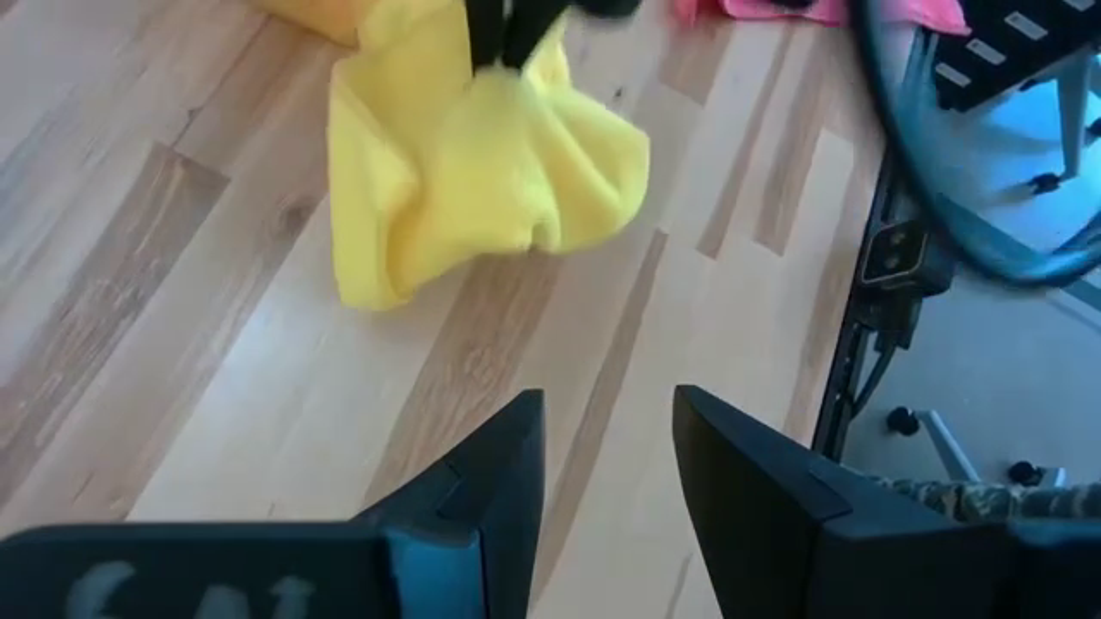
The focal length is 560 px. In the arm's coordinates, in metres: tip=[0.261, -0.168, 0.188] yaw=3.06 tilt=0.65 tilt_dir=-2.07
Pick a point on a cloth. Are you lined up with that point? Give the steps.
Cloth: at (487, 164)
Going straight down, the gripper lands at: (466, 437)
Gap right in the picture ≈ -0.012 m, after correcting for the viewing angle (in raw pixels, the point is right of the landing spot)
Gap up in the picture ≈ 0.096 m
Picture right, in the arm's axes = (cos(yaw), sin(yaw)) = (cos(3.06), sin(3.06)) = (-0.997, 0.082)
Picture up, in the arm's axes = (-sin(yaw), cos(yaw)) = (-0.082, -0.997)
Move = gap right · picture right + gap up · picture up = -0.012 · (-0.997, 0.082) + 0.096 · (-0.082, -0.997) = (0.004, -0.097) m
Goal = tip + move = (0.261, -0.168) + (0.004, -0.097) = (0.265, -0.265) m
Distance to move = √(0.004² + (-0.097)²) = 0.097 m
Lined up (within 0.02 m)? 0.097 ≥ 0.02, so no
